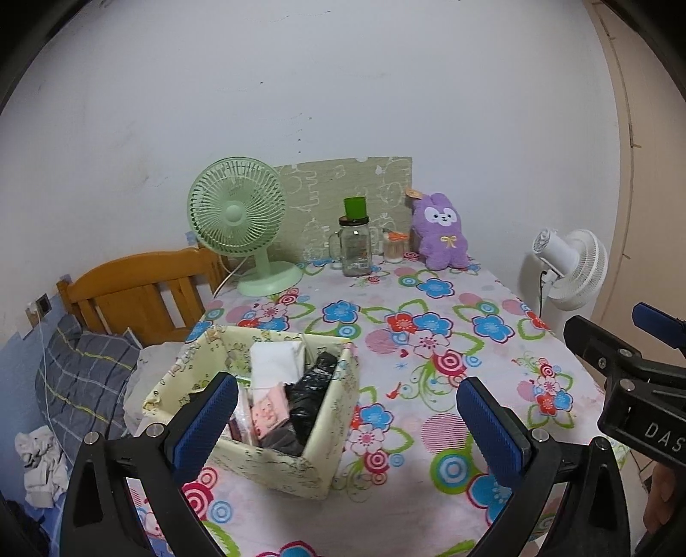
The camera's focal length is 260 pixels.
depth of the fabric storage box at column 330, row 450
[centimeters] 20.4 cm
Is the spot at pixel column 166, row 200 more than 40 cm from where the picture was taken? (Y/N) Y
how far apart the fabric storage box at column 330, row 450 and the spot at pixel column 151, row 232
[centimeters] 83.4 cm
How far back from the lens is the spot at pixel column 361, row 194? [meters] 0.682 m
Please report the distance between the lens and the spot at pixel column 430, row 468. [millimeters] 227 mm
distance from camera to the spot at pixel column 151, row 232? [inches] 25.8 in
